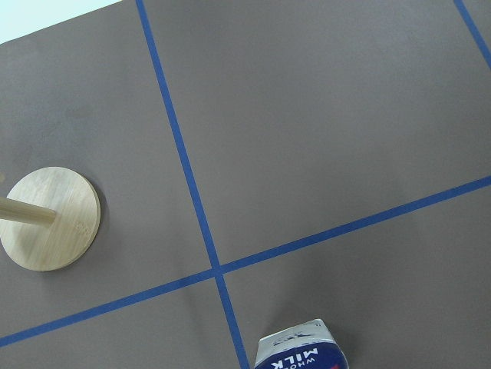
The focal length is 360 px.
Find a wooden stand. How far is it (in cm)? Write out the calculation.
Location: (50, 211)
Opposite edges: (50, 167), (50, 270)
Span in the image = 270 - 167 = 103 px
Actual span ≈ 12.7 cm
Distance from the camera = focal length * actual span / span in the image = 360 * 12.7 / 103 = 44.4 cm
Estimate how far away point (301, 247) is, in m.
0.41
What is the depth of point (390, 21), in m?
0.46
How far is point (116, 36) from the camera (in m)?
0.50
